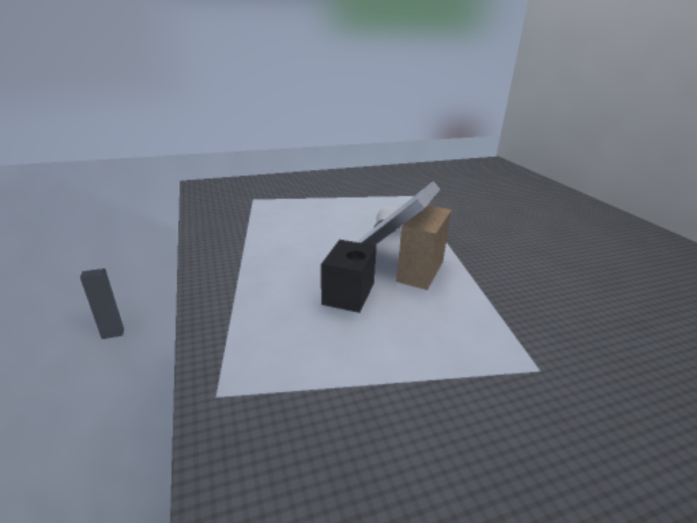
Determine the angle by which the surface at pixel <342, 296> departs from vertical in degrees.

0 degrees.

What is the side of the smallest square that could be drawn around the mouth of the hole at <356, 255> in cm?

3.3 cm.

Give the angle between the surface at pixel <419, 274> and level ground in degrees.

90 degrees.

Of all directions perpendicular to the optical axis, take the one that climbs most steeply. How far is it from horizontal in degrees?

60 degrees.

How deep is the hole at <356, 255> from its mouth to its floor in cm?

1.3 cm.

